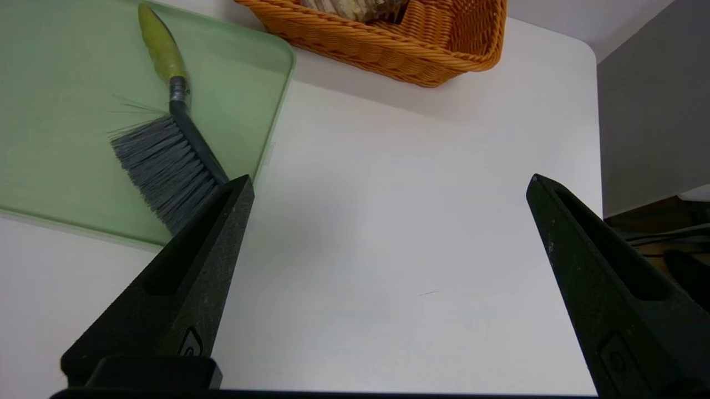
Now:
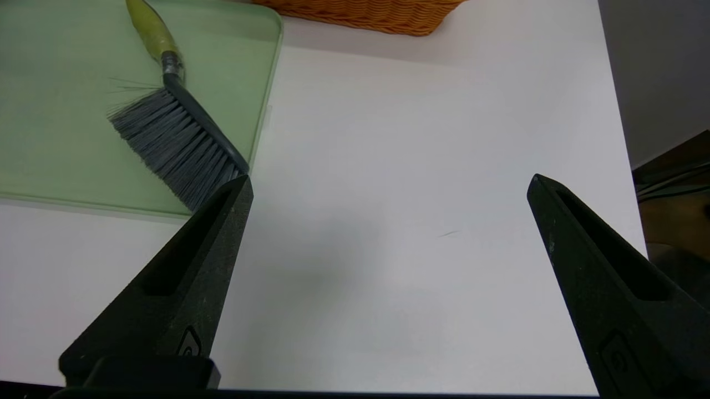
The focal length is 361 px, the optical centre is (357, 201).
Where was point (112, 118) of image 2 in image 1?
[114, 144]
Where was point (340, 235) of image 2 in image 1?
[328, 284]
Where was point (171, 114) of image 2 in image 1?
[175, 148]
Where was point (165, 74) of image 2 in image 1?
[172, 101]
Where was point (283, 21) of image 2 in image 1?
[295, 54]
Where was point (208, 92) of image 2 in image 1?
[213, 121]
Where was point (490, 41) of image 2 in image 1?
[493, 101]
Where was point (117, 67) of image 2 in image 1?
[122, 83]
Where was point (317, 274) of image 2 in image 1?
[302, 321]
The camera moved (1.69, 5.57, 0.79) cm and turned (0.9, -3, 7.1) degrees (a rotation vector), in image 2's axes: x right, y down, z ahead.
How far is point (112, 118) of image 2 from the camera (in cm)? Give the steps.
Same point in image 1: (114, 144)
Lens distortion: small
With the camera's turn undone = (114, 144) rotated by (-0.9, 3, -7.1) degrees = (136, 180)
Shift in y = 180 - 118 = 62 px
Pixels from centre = 180 - 201 = -21 px
Depth = (focal length * move down - pixels from centre * move ahead) / shift = (361 * 5.57 - (-21) * 0.79) / 62 = (2010.77 - (-16.59)) / 62 = 2027.36 / 62 = 32.7 cm
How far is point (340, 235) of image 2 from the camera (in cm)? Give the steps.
Same point in image 1: (328, 284)
Lens distortion: small
With the camera's turn undone = (328, 284) rotated by (-0.9, 3, -7.1) degrees = (358, 292)
Shift in y = 292 - 235 = 57 px
Pixels from centre = 292 - 201 = 91 px
Depth = (focal length * move down - pixels from centre * move ahead) / shift = (361 * 5.57 - 91 * 0.79) / 57 = (2010.77 - 71.89) / 57 = 1938.88 / 57 = 34.0 cm
